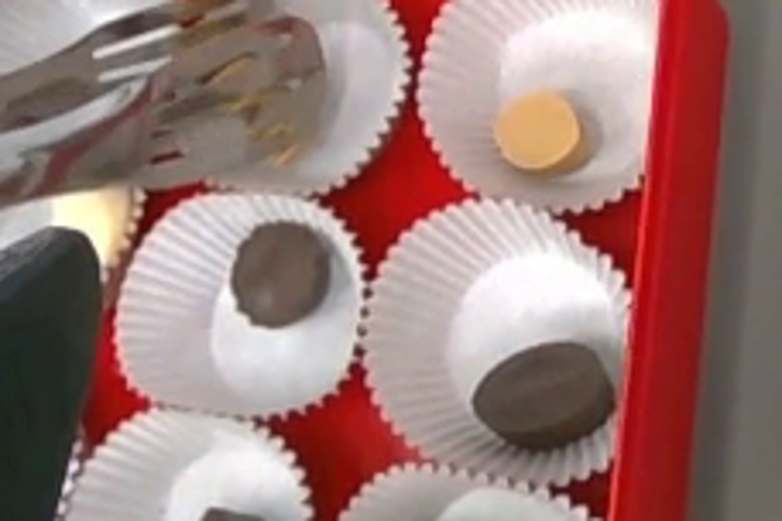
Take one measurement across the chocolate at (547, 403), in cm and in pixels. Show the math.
True size ≈ 2.6 cm
Edge pixels: (521, 352), (567, 443)
Apparent size = √((567 − 521)² + (443 − 352)²) = 102 px
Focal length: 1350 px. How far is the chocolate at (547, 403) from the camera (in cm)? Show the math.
Distance from the camera = focal length × true size / apparent size = 1350 × 2.6 / 102 = 34.4 cm
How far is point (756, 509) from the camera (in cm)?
34.3
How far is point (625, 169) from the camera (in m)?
0.37
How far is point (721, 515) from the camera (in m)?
0.34
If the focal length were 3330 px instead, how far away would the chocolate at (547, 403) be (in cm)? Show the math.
Distance from the camera = focal length × true size / apparent size = 3330 × 2.6 / 102 = 84.9 cm
